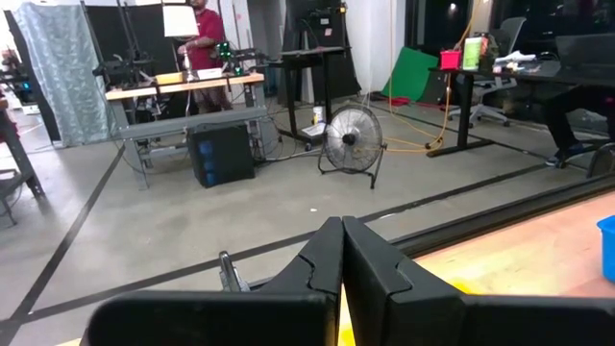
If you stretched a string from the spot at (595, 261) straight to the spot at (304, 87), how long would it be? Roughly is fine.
3.9 m.
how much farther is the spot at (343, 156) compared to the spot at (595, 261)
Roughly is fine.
2.1 m.
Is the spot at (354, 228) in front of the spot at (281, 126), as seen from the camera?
Yep.
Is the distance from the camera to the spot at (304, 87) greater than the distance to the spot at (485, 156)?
Yep.
